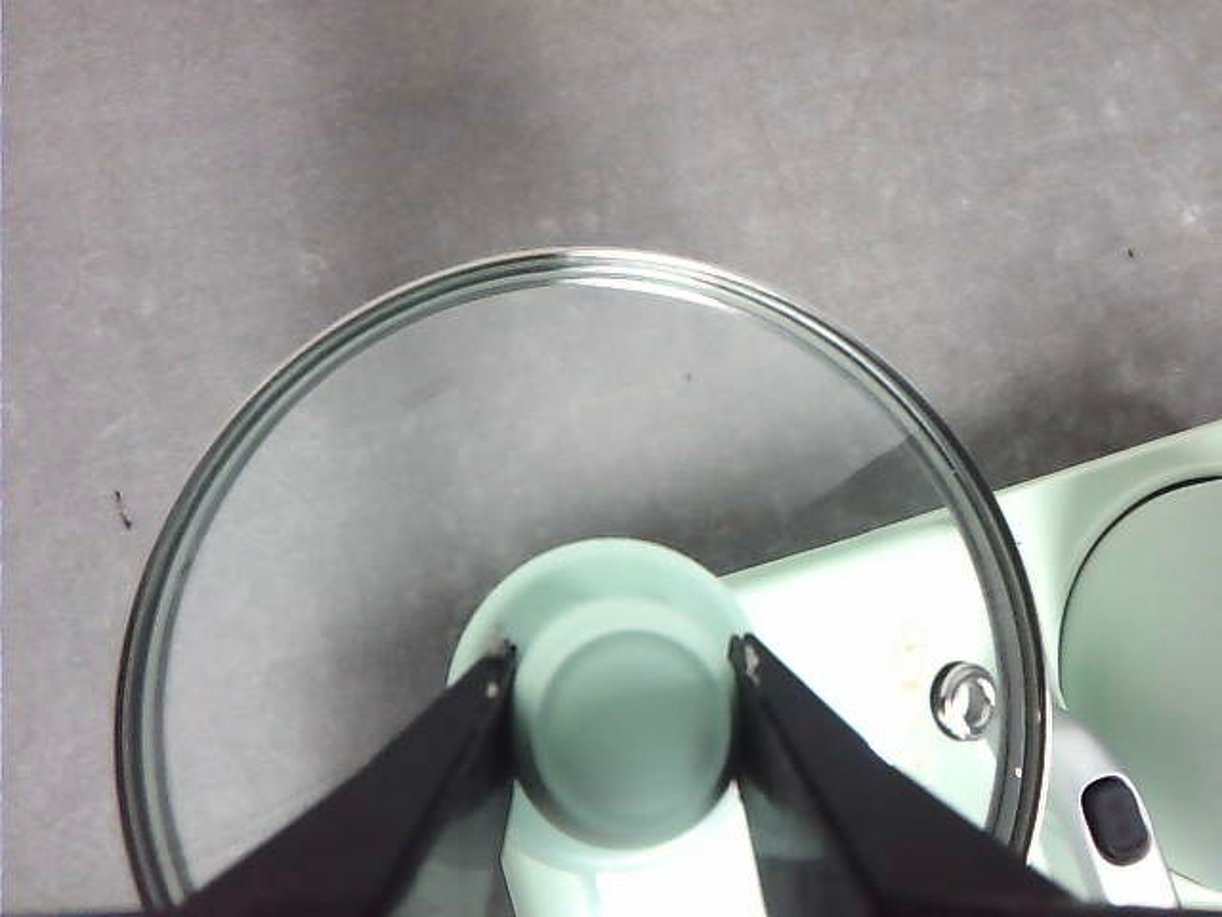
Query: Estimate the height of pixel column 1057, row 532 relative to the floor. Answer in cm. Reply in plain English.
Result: It's 5.6 centimeters up.
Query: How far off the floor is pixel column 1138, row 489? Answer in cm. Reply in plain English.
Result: Its height is 5.5 centimeters.
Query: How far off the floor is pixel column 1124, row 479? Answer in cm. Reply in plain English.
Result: It's 5.5 centimeters up.
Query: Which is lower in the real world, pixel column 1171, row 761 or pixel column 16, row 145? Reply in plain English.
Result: Pixel column 16, row 145 is lower.
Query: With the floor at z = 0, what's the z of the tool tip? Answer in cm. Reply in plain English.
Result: The drop is 23.6 centimeters.
